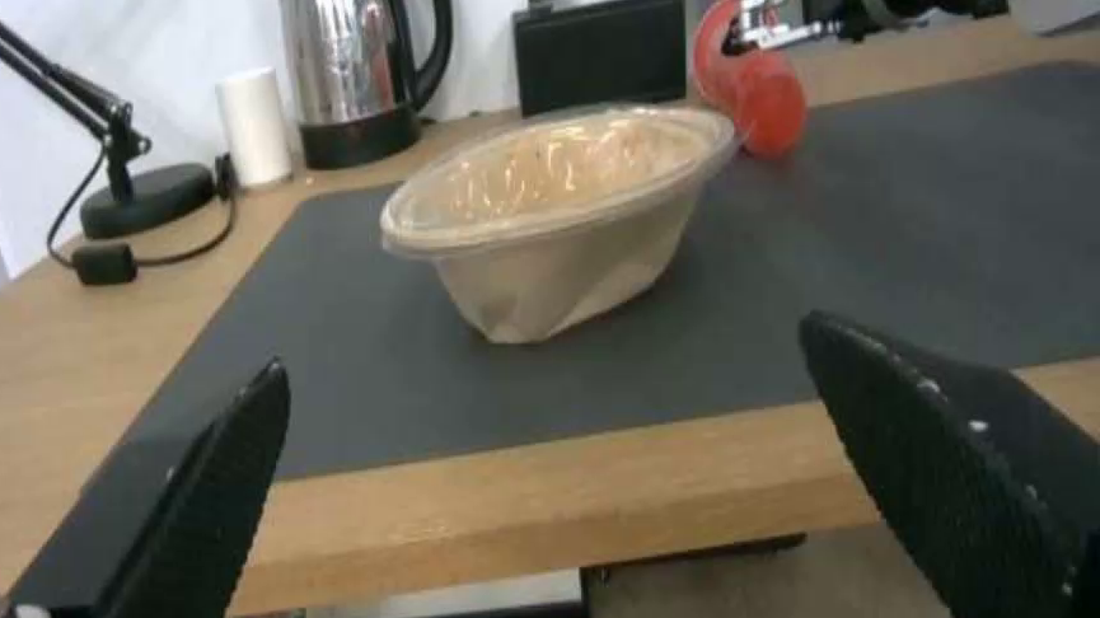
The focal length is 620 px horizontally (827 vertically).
In reality, the shallow beige round dish seen at [547, 220] is 16.6 centimetres wide.
Given the kettle seen at [360, 87] and the shallow beige round dish seen at [547, 220], the farther one from the lens is the kettle.
